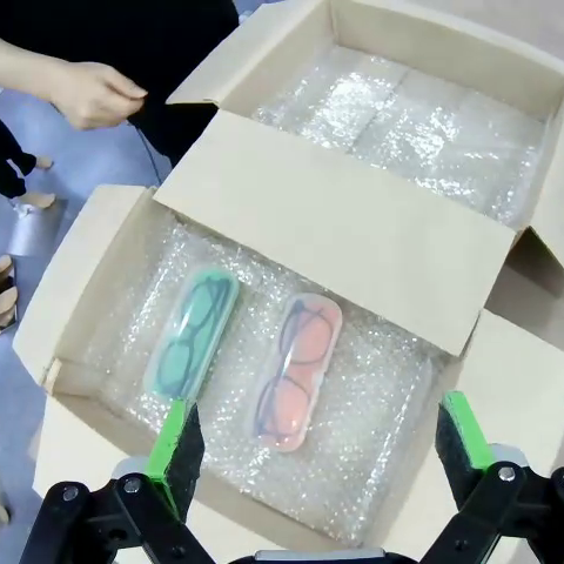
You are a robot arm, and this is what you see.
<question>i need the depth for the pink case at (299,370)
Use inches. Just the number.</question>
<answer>17.6</answer>
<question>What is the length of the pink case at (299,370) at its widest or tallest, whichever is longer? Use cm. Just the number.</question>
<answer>16.9</answer>
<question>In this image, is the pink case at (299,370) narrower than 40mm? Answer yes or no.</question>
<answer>no</answer>
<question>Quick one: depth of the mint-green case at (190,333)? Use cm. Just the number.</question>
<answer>44.8</answer>
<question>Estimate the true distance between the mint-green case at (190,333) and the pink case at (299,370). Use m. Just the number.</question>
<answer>0.124</answer>
